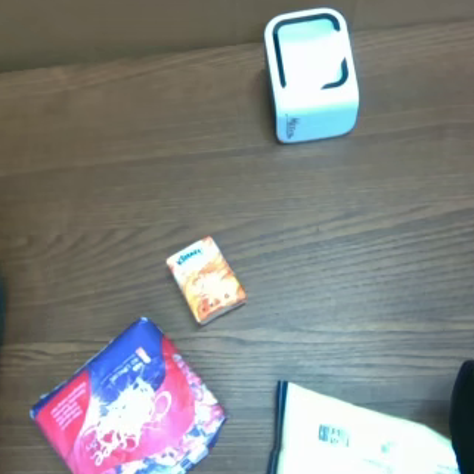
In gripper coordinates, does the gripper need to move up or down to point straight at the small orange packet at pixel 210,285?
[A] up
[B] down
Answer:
B
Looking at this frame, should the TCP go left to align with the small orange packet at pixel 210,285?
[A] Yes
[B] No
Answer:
B
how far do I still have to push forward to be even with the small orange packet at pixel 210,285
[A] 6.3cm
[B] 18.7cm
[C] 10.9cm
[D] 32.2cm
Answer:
D
